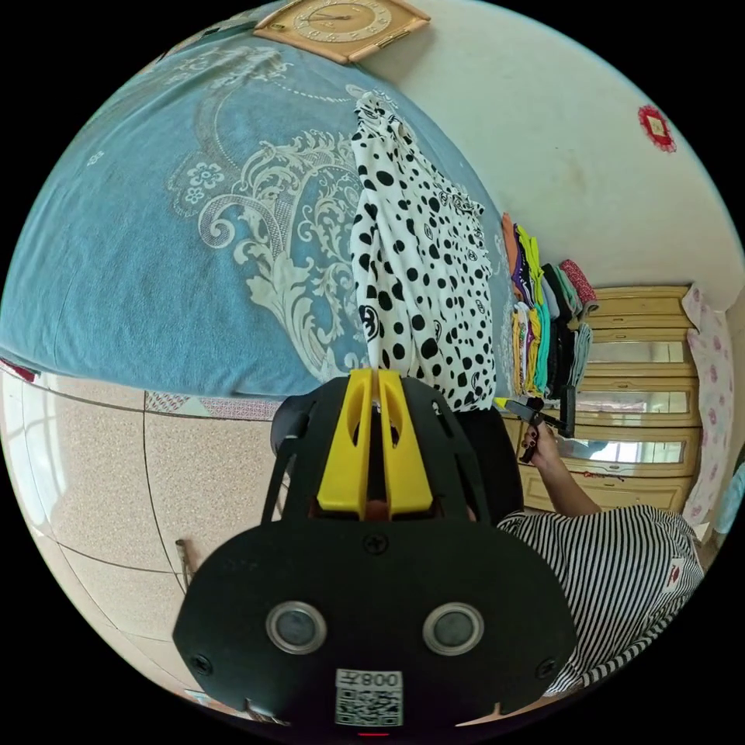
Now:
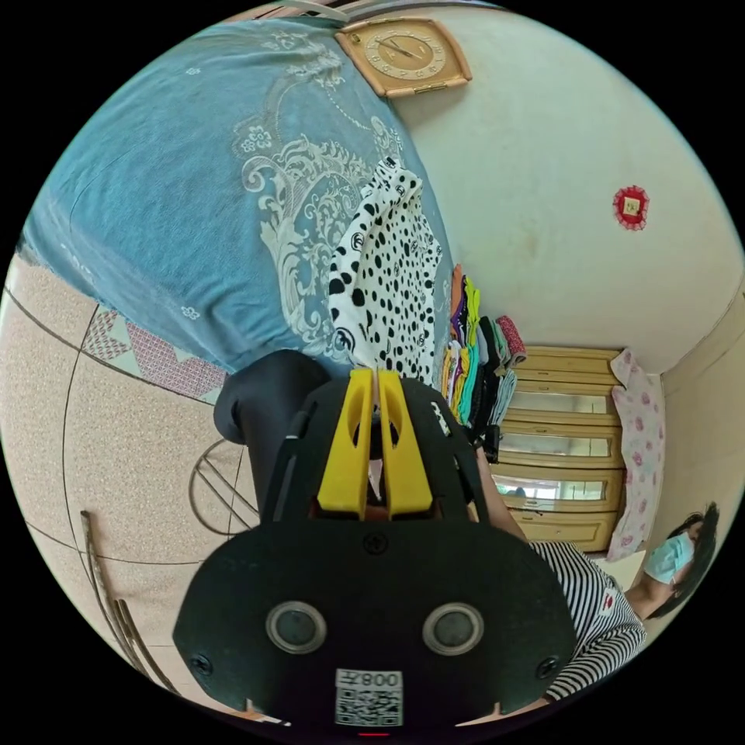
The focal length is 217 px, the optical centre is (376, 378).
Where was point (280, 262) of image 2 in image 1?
[288, 317]
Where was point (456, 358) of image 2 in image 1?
[525, 323]
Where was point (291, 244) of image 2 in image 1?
[295, 285]
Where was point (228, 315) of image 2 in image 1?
[255, 390]
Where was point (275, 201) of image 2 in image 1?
[255, 243]
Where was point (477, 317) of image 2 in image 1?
[540, 270]
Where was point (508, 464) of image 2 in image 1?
[591, 426]
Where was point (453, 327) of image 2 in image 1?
[516, 286]
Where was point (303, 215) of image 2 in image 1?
[298, 241]
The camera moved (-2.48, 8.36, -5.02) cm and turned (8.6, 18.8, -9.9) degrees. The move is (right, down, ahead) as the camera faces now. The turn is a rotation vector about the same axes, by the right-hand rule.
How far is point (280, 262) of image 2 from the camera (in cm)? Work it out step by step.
In image 1: (288, 317)
Lens distortion: too large to triangulate
Estimated depth: about 21.7 cm
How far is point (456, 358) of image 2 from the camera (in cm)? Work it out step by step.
In image 1: (525, 323)
Lens distortion: too large to triangulate
Estimated depth: about 103.0 cm
